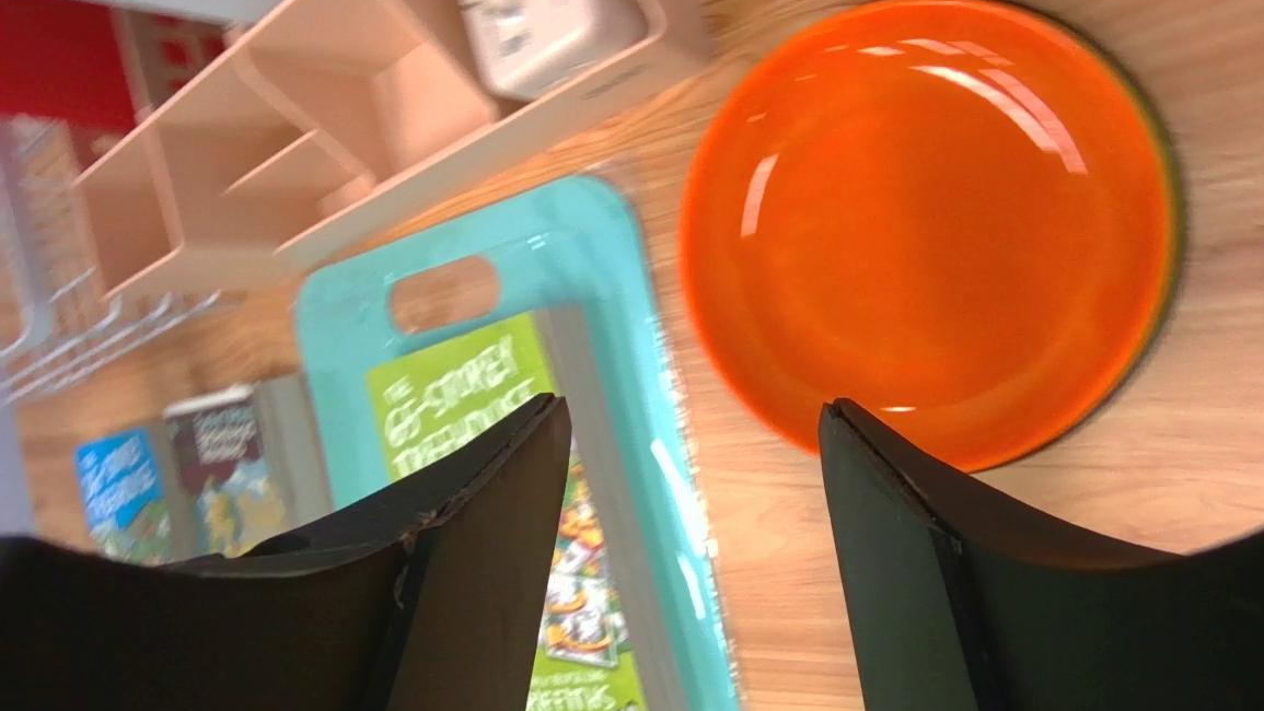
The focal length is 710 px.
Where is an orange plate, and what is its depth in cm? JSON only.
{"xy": [931, 210], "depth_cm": 23.5}
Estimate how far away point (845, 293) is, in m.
0.252
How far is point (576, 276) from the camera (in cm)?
32.0
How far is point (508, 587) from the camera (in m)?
0.105
